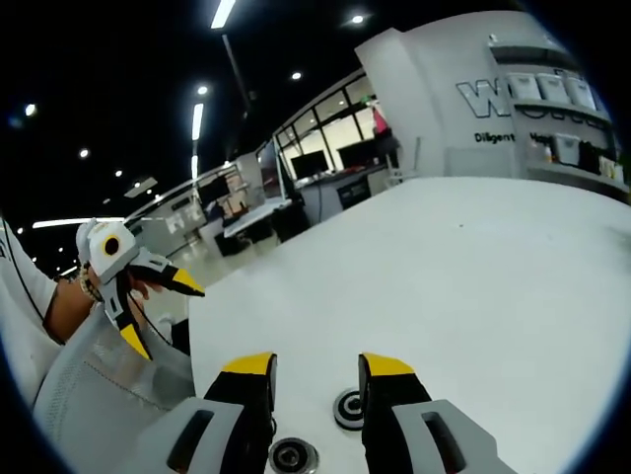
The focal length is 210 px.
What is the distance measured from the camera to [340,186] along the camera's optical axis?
2048mm

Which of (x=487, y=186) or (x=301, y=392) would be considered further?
(x=487, y=186)

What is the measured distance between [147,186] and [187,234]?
1.570m

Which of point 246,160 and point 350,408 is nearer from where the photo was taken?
point 350,408

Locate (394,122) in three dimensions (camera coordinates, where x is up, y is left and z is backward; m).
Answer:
(1.416, -0.848, -1.865)

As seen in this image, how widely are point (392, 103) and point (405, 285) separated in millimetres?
2314

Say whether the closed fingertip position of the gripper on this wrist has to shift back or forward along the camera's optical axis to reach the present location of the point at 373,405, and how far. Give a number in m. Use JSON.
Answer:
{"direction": "back", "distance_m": 0.065}

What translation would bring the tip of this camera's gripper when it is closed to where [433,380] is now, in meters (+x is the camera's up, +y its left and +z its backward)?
(-0.062, -0.107, -0.024)

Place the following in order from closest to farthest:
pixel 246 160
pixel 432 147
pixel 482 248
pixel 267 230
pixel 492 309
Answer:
pixel 492 309 < pixel 482 248 < pixel 432 147 < pixel 267 230 < pixel 246 160

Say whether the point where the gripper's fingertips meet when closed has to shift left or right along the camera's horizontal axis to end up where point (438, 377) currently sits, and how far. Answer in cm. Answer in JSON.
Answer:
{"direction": "right", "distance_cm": 11.3}

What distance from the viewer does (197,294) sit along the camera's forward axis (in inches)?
8.54

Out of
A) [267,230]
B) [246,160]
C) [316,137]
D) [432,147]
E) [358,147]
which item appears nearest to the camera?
[432,147]

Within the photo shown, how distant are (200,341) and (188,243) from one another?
4.783 m

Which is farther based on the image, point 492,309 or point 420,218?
point 420,218

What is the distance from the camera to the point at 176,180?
13.194 ft

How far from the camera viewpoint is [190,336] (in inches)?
13.66

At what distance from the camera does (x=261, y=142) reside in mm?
4424

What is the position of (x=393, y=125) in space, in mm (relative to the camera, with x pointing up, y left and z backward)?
(1392, -842, -1894)

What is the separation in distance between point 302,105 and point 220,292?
4060 mm

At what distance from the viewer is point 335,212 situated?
2116mm

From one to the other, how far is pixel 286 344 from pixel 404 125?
7.658 feet

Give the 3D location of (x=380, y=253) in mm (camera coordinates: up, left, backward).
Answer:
(-4, -127, -411)

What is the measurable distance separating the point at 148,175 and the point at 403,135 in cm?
436.0

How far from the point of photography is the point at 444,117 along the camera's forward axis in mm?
1463

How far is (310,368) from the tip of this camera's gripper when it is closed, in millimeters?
120

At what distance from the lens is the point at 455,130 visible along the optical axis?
147.0cm

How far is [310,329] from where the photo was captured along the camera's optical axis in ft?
0.924
